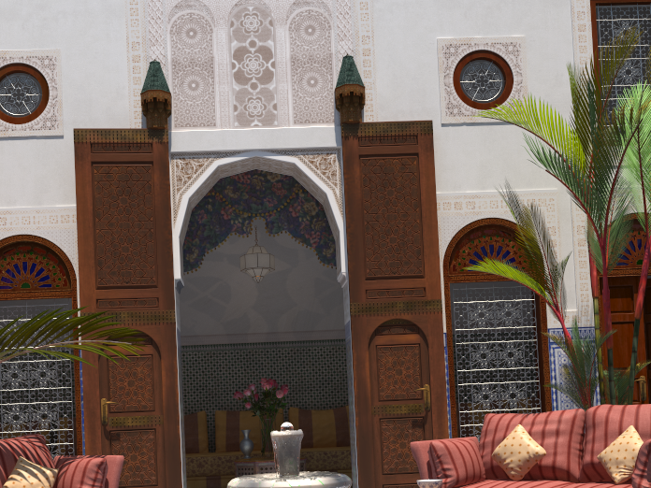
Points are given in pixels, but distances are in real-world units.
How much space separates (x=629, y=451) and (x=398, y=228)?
2.11 metres

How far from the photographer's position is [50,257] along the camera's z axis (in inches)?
201

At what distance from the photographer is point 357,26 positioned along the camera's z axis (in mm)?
5568

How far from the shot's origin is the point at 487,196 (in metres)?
5.40

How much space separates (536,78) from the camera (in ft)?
18.4

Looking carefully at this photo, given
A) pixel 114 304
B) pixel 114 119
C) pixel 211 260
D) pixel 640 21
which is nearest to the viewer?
pixel 114 304

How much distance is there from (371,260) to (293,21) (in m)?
1.61

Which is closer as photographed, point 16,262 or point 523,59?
point 16,262

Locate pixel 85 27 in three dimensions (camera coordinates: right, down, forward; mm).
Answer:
(-1515, -1342, 5415)

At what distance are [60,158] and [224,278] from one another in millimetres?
2512

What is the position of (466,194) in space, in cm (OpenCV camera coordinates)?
(89, -30, 540)

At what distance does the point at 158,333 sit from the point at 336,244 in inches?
51.9

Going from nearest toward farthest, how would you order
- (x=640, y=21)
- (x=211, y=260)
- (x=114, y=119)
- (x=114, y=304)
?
(x=114, y=304), (x=114, y=119), (x=211, y=260), (x=640, y=21)

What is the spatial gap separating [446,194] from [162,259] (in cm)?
184

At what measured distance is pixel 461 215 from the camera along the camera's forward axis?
5.36 metres

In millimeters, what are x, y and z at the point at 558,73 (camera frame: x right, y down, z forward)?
(1488, -1064, 5628)

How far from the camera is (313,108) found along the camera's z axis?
5427 mm

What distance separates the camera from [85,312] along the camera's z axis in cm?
491

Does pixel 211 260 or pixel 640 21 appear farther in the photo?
pixel 640 21

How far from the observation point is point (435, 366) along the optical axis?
5.08m

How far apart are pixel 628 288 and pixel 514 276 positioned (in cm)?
115

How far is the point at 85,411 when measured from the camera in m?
4.78
